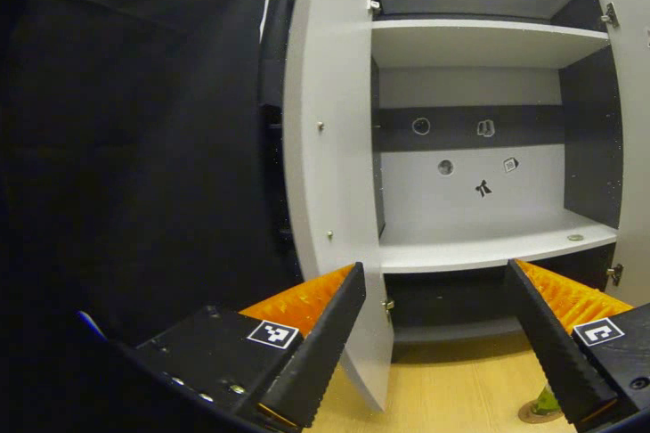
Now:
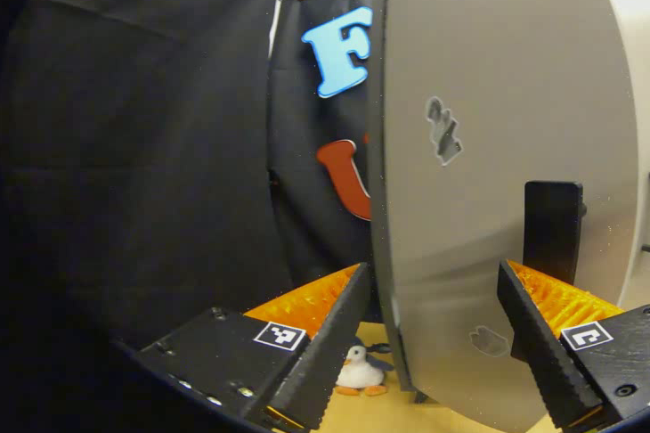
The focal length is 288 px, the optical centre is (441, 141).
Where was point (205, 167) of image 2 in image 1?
[203, 146]
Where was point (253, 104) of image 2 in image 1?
[245, 91]
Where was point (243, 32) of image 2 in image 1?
[237, 27]
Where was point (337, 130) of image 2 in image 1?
hidden
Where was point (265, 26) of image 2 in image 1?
[256, 20]
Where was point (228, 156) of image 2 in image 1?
[223, 136]
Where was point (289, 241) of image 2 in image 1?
[276, 217]
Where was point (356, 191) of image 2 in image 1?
hidden
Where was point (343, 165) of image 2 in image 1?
hidden
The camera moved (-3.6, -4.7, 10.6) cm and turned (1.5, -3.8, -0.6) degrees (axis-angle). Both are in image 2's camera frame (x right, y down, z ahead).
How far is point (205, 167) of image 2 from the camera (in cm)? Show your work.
Same point in image 1: (203, 146)
Lens distortion: too large to triangulate
Depth by eye ~ 51.3 cm
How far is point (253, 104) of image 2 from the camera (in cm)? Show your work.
Same point in image 1: (245, 91)
Lens distortion: too large to triangulate
Depth by eye ~ 68.7 cm
